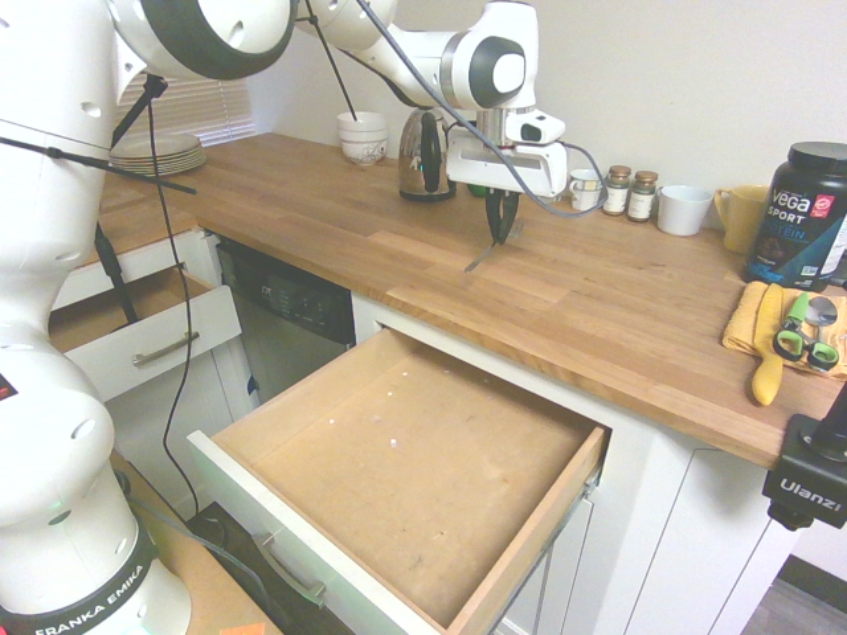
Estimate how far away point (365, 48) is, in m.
0.522
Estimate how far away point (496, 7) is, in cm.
66.6
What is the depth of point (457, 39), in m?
0.642
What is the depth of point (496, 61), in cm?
62.9
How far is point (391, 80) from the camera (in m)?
0.694
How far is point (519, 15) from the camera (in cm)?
66.7
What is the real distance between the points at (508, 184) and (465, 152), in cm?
9.1
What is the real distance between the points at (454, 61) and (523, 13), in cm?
12.4
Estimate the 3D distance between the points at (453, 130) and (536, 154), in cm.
15.8
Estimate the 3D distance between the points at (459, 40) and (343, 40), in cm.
20.4
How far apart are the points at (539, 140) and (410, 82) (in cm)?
19.5
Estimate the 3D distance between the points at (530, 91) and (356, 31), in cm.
32.9
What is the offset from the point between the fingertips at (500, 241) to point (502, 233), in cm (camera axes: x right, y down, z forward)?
-0.1, -1.0, -2.1
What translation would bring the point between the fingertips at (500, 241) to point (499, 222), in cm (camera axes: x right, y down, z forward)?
-0.5, -2.8, -1.9
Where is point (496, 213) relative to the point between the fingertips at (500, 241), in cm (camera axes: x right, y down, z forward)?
-1.1, -4.1, -3.2
